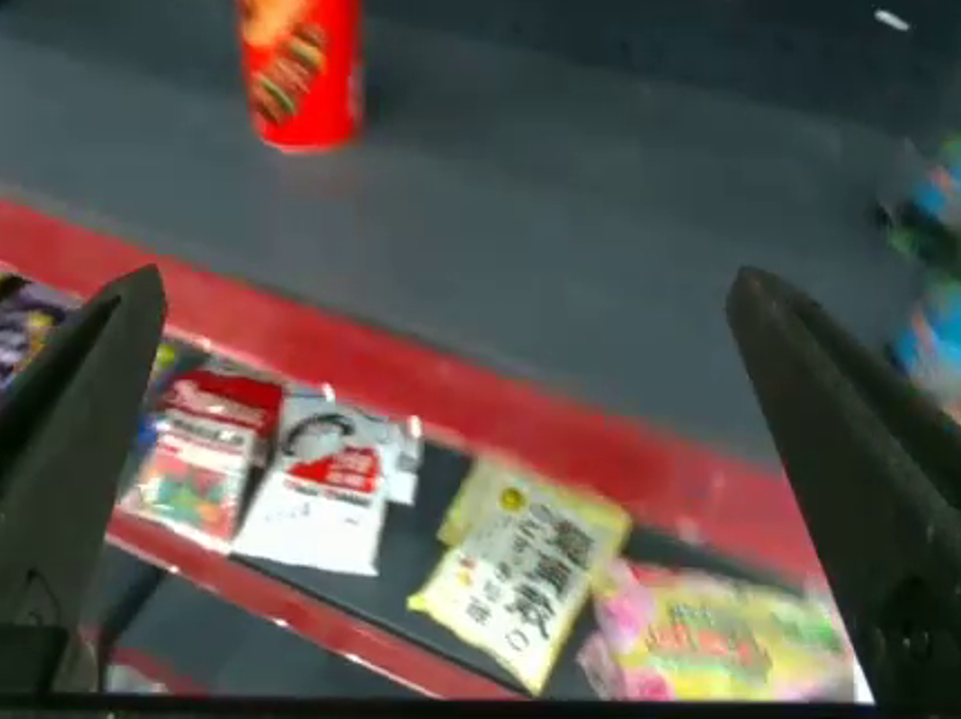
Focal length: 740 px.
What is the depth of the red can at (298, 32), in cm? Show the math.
True span ≈ 6.3 cm
Opposite edges: (240, 34), (358, 31)
Apparent span = √((358 − 240)² + (34 − 31)²) = 118 px
Distance = focal length × true span / apparent span = 740 × 6.3 / 118 = 39.5 cm
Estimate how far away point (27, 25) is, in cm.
56.0
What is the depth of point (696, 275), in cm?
36.8
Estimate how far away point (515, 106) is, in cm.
48.0
